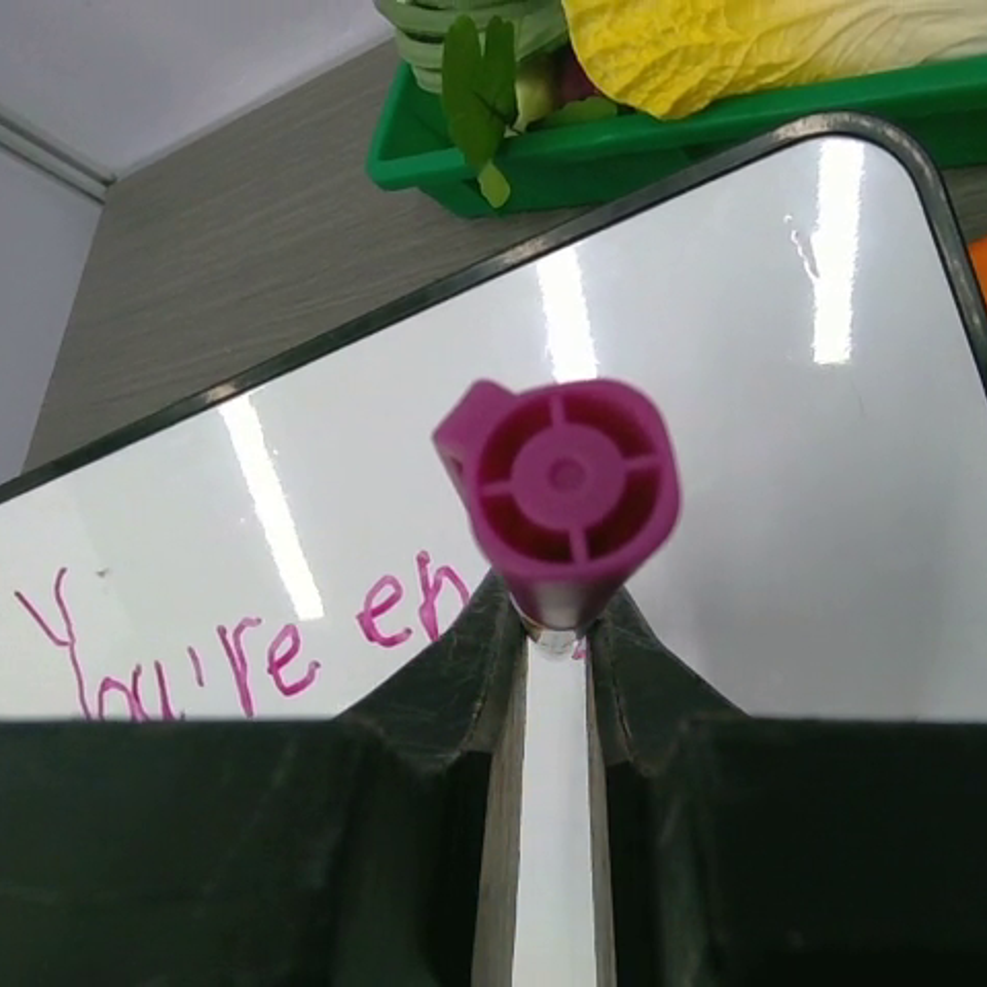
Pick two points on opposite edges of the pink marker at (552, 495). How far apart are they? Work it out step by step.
Physical size ≈ 1.6 cm
Edges: (474, 530), (668, 445)
Size in the image = √((668 - 474)² + (530 - 445)²) = 212 px
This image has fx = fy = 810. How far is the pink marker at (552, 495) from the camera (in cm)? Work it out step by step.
Distance from the camera = focal length · physical size / size in the image = 810 · 1.6 / 212 = 6.1 cm
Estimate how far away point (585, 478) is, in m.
0.061
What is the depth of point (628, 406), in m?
0.061
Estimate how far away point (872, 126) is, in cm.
17.7
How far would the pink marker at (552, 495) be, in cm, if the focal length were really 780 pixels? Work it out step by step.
Distance from the camera = focal length · physical size / size in the image = 780 · 1.6 / 212 = 5.9 cm
